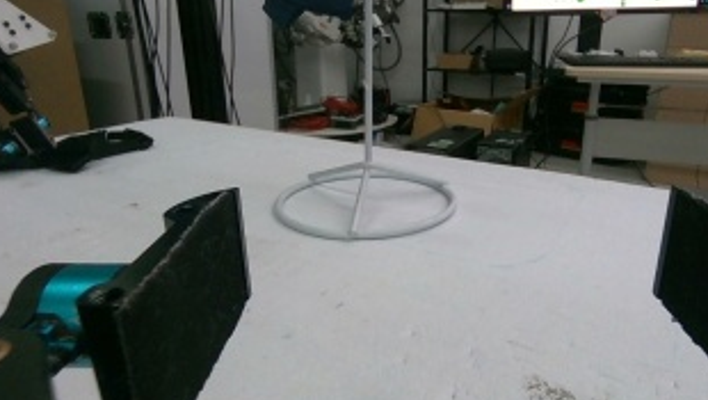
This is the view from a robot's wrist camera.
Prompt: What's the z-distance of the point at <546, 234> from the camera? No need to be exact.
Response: 32 cm

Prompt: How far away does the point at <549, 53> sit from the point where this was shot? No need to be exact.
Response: 289 cm

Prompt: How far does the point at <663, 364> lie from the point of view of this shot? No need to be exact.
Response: 19 cm

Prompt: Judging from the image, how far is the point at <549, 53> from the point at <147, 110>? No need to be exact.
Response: 223 cm

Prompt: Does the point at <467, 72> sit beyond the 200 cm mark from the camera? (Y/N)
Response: Y

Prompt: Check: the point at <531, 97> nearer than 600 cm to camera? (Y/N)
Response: Y

